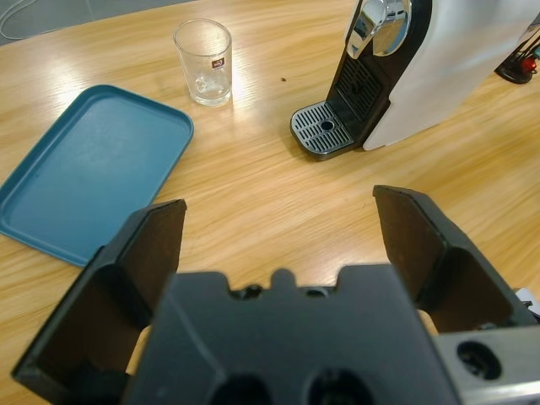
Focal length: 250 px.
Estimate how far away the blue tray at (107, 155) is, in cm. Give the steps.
Physical size ~ 24.0 cm
Edge pixels: (32, 246), (153, 101)
Size in the image = sqrt((153 - 32)**2 + (246 - 101)**2) = 189 px
Distance = focal length * physical size / size in the image = 250 * 24.0 / 189 = 31.7 cm
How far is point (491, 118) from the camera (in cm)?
45.5
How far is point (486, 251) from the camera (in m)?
0.356
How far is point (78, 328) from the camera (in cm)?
6.1
